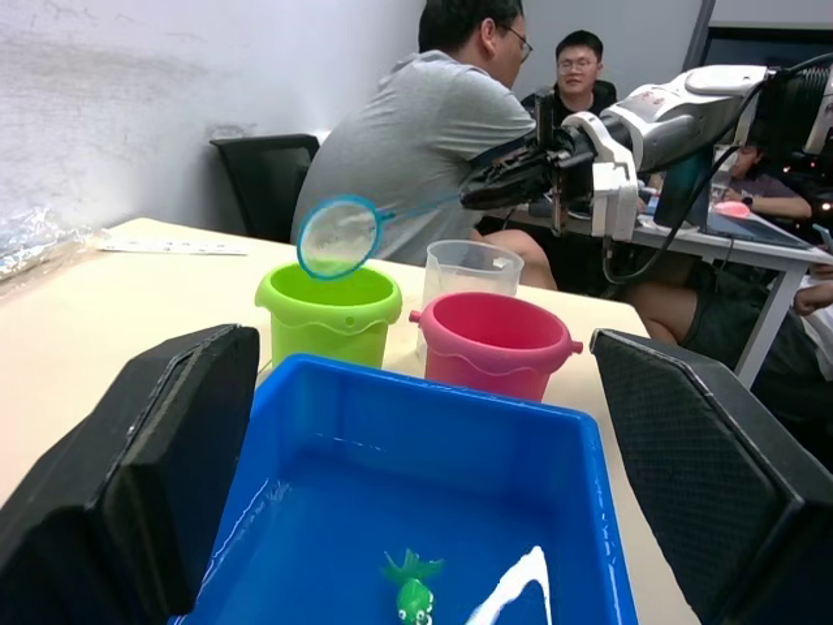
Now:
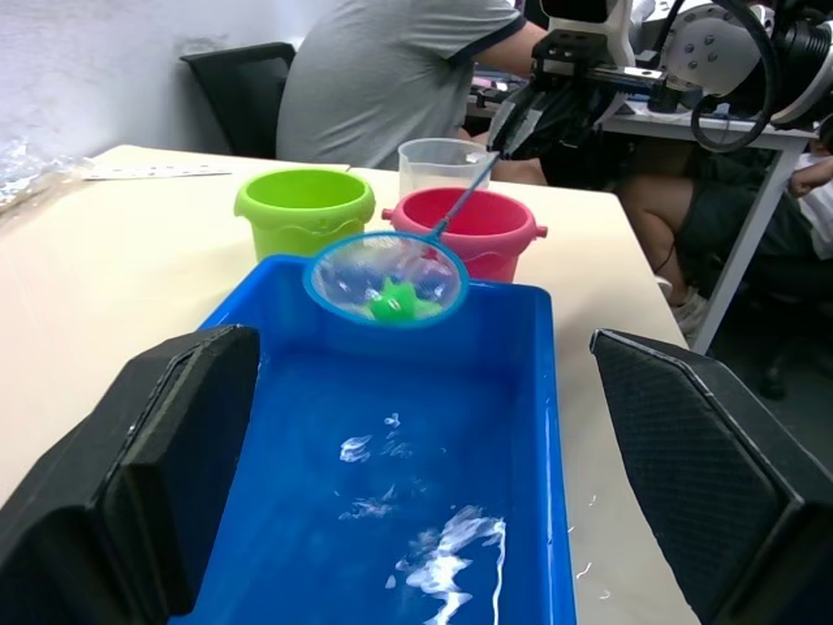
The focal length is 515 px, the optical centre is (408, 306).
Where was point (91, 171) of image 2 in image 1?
[107, 241]
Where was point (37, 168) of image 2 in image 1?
[54, 236]
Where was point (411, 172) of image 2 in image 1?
[439, 274]
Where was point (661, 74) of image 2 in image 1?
moved
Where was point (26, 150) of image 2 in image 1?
[46, 217]
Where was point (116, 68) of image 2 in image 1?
[147, 146]
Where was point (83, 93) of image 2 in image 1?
[112, 167]
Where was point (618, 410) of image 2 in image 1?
on the gripper
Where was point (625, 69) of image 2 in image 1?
moved
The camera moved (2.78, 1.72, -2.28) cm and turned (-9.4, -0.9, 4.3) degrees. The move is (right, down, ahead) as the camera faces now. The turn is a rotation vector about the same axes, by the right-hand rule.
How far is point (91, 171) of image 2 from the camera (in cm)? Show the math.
In image 1: (107, 241)
Lens distortion: small
Corrected for the turn = (107, 241) rotated by (9.4, 0.9, -4.3) degrees = (101, 177)
Parallax in x = 101 - 91 = 10 px
Pixels from centre = 101 - 408 = -307 px
Depth = (focal length * move right - pixels from centre * move ahead) / parallax = (515 * 2.78 - (-307) * (-2.28)) / 10 = (1431.7 - 699.96) / 10 = 731.74 / 10 = 73.2 cm
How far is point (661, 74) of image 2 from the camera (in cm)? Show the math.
In image 1: it moved, so can't triangulate
Estimated depth: about 31.9 cm
